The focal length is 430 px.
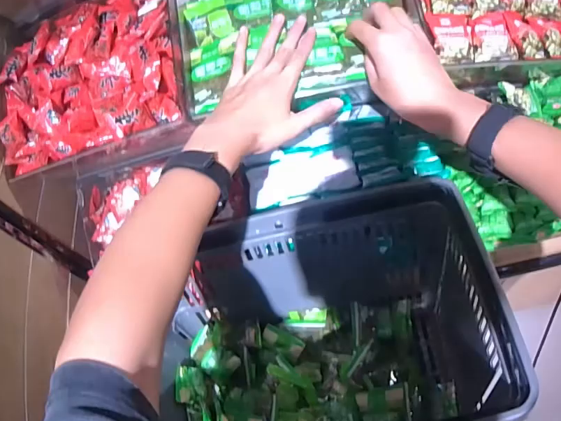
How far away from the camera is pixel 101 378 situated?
225 mm

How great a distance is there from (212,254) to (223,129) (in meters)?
0.26

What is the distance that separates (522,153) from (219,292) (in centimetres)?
49.2

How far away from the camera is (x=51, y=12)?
549mm

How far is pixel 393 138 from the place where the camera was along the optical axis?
58.7 cm

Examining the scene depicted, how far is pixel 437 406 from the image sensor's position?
0.52 m

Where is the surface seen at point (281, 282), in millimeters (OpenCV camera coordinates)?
(2, 107, 637)

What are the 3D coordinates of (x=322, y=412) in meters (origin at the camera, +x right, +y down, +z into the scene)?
(0.055, 0.280, 0.551)

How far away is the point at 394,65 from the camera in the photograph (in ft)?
1.27

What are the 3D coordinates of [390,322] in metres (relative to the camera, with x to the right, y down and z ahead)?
(0.171, 0.175, 0.641)

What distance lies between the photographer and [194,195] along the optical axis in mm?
338

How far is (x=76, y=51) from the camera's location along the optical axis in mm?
526

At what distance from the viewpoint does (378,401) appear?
0.53 meters

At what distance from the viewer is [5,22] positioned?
0.54 m

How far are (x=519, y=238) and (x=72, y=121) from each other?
657 millimetres
